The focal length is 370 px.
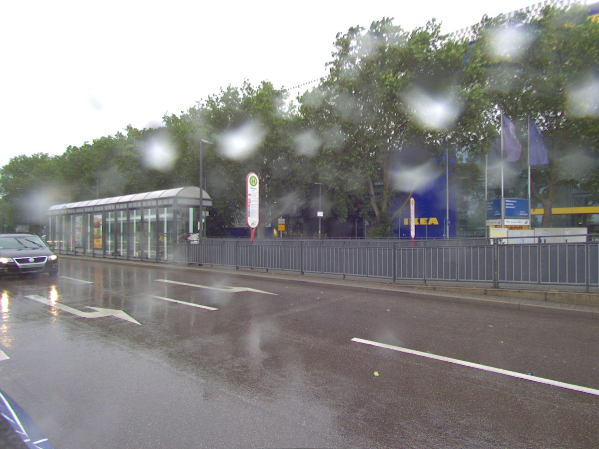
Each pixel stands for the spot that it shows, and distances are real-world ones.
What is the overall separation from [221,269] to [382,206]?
2491 cm

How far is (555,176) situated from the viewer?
32223 millimetres

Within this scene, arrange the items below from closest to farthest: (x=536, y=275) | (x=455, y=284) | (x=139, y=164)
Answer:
(x=536, y=275)
(x=455, y=284)
(x=139, y=164)

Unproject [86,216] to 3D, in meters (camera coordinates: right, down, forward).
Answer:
(-12.24, -0.46, 21.66)

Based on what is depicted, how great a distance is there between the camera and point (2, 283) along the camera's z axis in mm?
11713

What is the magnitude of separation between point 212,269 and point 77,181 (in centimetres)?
6083

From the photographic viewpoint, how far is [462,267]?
7.54 metres

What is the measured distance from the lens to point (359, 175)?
3044 centimetres

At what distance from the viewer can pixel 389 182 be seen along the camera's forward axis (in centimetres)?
3574

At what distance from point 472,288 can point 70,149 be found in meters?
69.8

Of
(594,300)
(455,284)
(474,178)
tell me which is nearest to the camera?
(594,300)

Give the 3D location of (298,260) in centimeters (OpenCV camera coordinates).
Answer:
(-3, 97, 1048)

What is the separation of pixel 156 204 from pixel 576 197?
166 feet

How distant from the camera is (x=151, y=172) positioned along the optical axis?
54.3m

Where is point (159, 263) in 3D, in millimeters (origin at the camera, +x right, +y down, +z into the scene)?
(-5786, 1577, 15577)

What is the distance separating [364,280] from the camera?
909cm

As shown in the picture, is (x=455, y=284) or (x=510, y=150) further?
(x=510, y=150)

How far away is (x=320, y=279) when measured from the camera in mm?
9598

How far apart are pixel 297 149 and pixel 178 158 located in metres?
12.6

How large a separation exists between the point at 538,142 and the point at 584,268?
28.8m

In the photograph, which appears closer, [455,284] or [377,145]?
[455,284]

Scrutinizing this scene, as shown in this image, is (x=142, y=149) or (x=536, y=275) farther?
(x=142, y=149)

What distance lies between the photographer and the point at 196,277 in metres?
11.8
